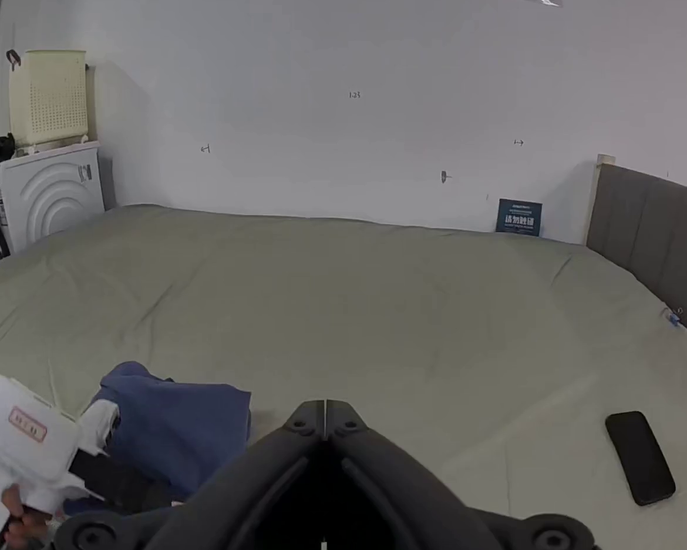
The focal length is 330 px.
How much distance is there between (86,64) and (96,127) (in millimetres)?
390

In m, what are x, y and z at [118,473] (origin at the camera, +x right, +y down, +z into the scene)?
(-0.174, 0.160, 0.194)

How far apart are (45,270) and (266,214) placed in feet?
2.852

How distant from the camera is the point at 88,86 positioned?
1.242 m

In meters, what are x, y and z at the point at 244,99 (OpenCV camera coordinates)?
(-0.389, -0.696, 1.164)

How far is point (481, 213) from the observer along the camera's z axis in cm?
117.4

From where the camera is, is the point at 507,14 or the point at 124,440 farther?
the point at 507,14

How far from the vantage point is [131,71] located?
118.2 centimetres

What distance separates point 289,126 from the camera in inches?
46.50

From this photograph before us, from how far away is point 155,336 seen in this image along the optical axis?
508mm

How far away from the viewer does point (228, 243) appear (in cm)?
93.4

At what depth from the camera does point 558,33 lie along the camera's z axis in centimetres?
83.1

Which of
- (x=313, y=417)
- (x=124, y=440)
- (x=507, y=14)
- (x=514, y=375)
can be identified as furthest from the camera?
(x=507, y=14)

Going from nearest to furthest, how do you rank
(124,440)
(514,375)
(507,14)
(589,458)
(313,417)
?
(313,417) → (124,440) → (589,458) → (514,375) → (507,14)

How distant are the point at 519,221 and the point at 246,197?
1099 mm

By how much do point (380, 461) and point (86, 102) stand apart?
76.38 inches

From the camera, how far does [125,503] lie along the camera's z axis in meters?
0.182

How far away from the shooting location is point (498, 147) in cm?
106.8

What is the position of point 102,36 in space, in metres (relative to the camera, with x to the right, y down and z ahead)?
(-1.241, -1.224, 1.115)

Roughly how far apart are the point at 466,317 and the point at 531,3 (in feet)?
3.794

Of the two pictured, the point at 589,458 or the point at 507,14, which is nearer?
the point at 589,458

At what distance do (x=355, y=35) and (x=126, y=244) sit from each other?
105.9 centimetres

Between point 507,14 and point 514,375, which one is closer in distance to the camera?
point 514,375
